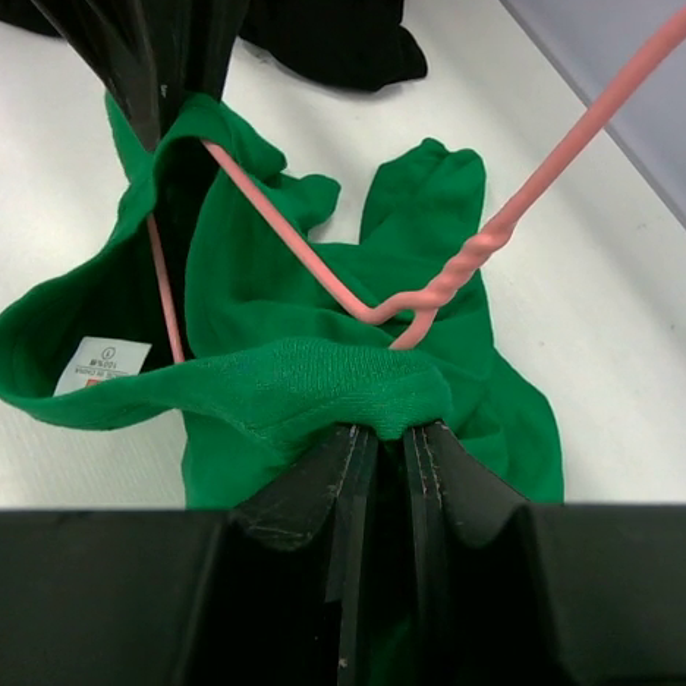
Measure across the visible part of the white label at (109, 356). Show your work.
True size ≈ 3.1 cm
Edges: (65, 368), (150, 345)
Size in the image = √((150 − 65)² + (368 − 345)²) = 88 px
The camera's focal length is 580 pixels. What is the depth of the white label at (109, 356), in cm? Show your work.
Distance from the camera = focal length × true size / size in the image = 580 × 3.1 / 88 = 20.4 cm
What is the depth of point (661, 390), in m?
0.46
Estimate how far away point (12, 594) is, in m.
0.03
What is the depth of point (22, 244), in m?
0.37
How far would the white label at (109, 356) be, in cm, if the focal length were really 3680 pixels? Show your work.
Distance from the camera = focal length × true size / size in the image = 3680 × 3.1 / 88 = 129.6 cm
